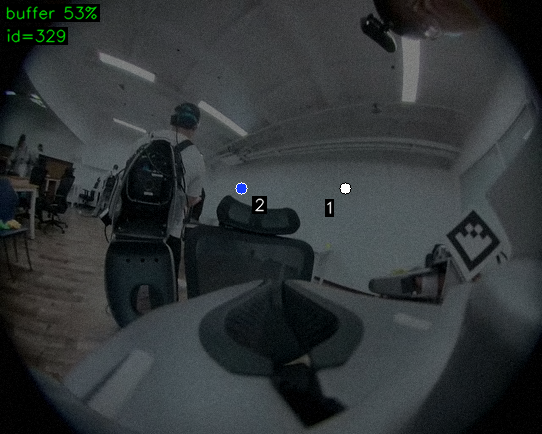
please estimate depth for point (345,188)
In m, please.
Looks like 2.41 meters.

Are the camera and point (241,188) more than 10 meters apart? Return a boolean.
False

